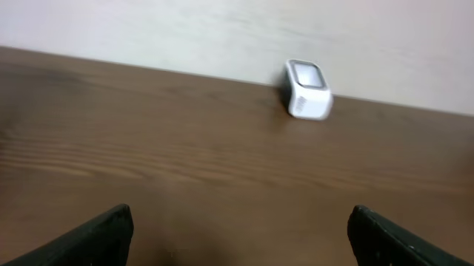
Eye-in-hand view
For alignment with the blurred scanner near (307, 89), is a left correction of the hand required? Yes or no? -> no
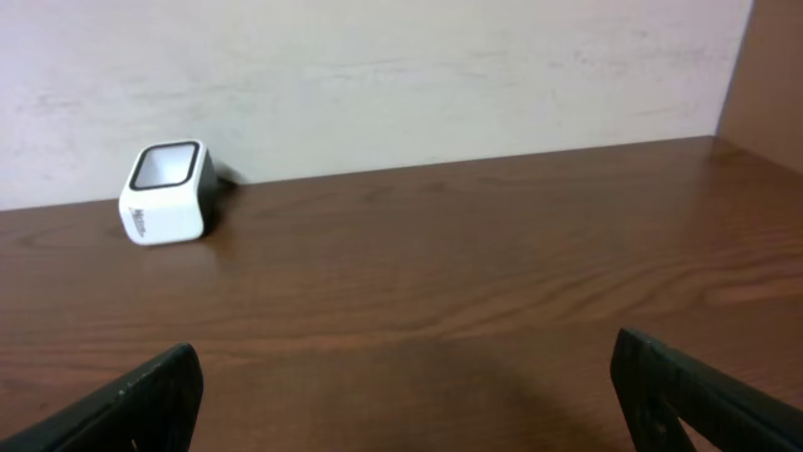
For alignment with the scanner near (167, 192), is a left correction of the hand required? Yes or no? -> yes
